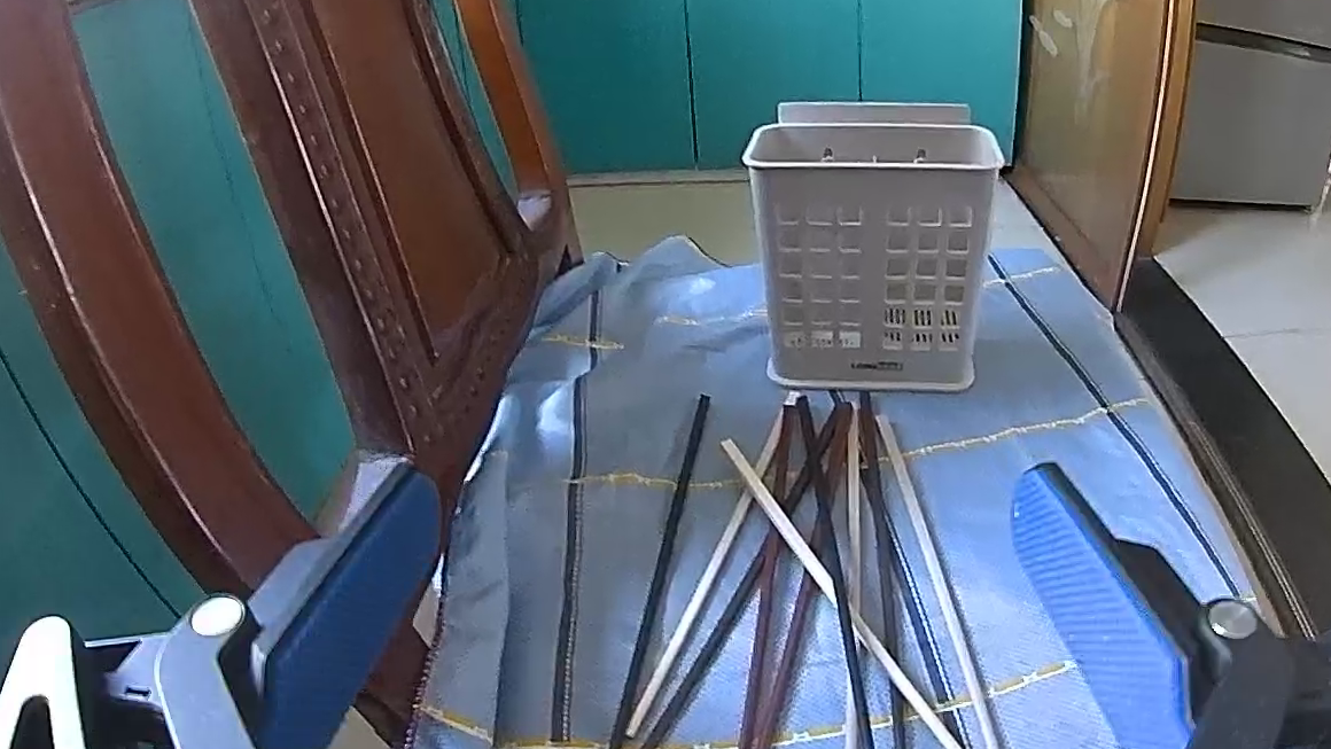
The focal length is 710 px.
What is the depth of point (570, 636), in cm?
28.9
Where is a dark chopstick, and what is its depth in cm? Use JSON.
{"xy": [667, 547], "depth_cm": 33.5}
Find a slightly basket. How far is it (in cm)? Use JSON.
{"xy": [870, 216], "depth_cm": 37.7}
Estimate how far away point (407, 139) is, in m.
0.318
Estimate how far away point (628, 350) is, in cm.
47.8
